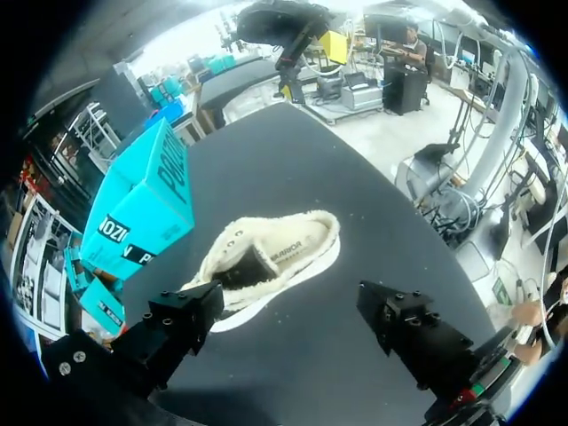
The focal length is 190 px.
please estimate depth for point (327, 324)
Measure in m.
Roughly 0.220 m.

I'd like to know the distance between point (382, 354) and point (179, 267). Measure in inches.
Roughly 14.9 in.

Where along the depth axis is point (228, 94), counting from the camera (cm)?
Roughly 93.7 cm.

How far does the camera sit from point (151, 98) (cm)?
Roughly 105.8 cm.

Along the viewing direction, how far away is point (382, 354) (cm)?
Roughly 17.7 cm.

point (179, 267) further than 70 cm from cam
No.

